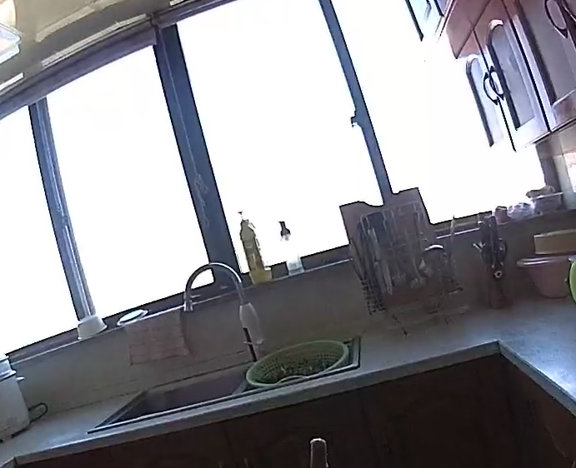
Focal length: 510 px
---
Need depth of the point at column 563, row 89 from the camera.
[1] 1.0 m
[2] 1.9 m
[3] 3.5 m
1
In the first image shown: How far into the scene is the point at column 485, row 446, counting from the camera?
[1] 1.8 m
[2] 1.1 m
2
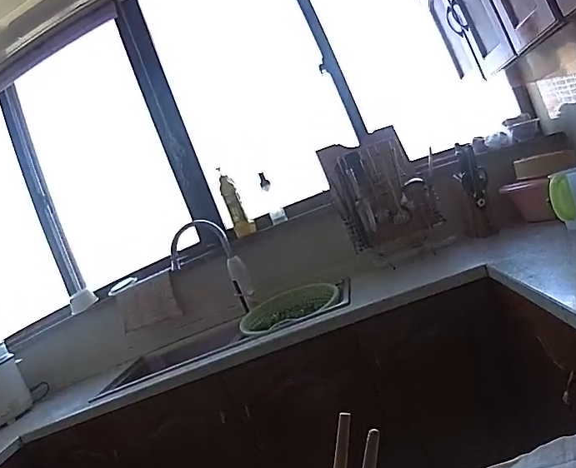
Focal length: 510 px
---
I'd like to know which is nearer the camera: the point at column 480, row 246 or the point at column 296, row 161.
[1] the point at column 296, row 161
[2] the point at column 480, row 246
2
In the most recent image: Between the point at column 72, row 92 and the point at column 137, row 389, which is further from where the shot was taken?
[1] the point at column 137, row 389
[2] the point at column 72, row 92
2
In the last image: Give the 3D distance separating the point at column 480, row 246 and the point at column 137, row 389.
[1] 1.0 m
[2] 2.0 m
1
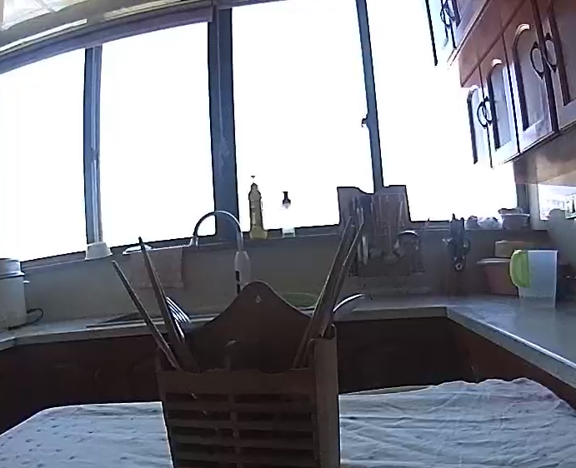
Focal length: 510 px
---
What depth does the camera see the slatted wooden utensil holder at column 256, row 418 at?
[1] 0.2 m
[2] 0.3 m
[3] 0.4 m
3
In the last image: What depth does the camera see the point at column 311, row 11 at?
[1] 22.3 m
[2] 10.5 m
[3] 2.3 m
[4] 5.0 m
3
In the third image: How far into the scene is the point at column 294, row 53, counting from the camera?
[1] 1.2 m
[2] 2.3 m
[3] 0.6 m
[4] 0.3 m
2
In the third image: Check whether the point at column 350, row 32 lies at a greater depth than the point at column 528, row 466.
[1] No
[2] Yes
2
